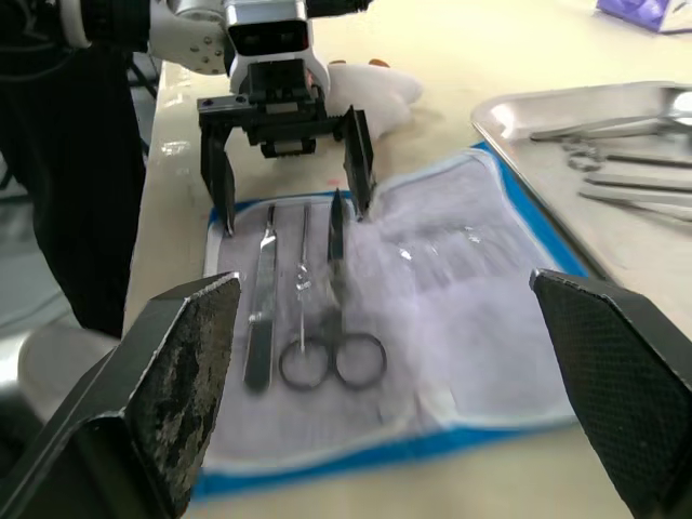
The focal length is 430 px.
Between the surface at (617,476) and the surface at (304,184), the nearer to the camera turns out to be the surface at (617,476).
In camera coordinates, the surface at (434,182) has a depth of 10.2in.
Relative to the camera, the surface at (159,358) sits at a depth of 2.4in.
A string stretched from the surface at (617,476) to the surface at (434,182) would measure 8.1in.
